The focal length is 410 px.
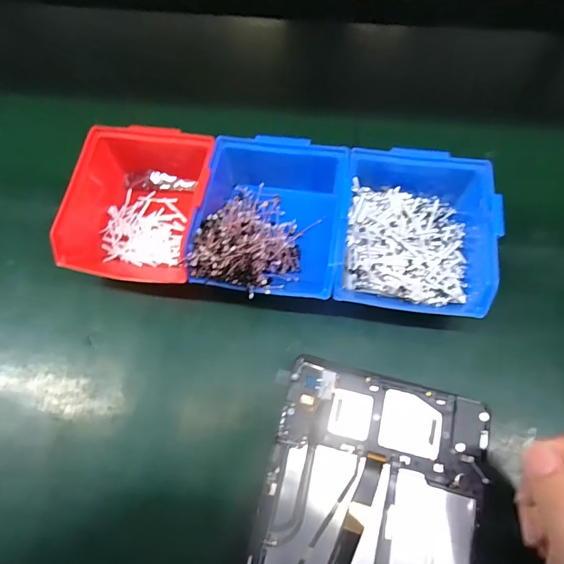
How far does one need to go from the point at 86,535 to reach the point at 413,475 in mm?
250

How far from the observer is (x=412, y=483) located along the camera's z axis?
11.74 inches

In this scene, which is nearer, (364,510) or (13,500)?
(364,510)

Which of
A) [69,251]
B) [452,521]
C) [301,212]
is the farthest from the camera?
[301,212]

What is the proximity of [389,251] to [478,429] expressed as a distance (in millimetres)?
161

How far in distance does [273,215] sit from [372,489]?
250mm

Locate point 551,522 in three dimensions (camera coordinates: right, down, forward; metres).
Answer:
(0.145, 0.129, 0.223)

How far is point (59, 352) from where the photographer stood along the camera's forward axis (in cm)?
36.4

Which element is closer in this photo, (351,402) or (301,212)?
(351,402)

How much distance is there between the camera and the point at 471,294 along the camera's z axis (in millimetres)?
352

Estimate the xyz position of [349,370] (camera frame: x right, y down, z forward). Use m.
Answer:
(0.054, 0.072, 0.333)

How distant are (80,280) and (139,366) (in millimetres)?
99

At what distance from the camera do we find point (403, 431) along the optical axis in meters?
0.312

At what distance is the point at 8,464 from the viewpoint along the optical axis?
332 millimetres

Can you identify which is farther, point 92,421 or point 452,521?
point 92,421

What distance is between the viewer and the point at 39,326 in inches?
14.69

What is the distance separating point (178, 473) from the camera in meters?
0.333

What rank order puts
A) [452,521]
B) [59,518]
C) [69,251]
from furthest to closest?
1. [69,251]
2. [59,518]
3. [452,521]

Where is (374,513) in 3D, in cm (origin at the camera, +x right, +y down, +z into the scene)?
(6.4, 16.1, 28.8)

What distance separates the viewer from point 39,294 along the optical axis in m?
0.384

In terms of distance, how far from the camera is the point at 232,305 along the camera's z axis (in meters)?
0.381

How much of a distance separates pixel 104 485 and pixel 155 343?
11.8 centimetres

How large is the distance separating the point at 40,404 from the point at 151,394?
0.093 meters
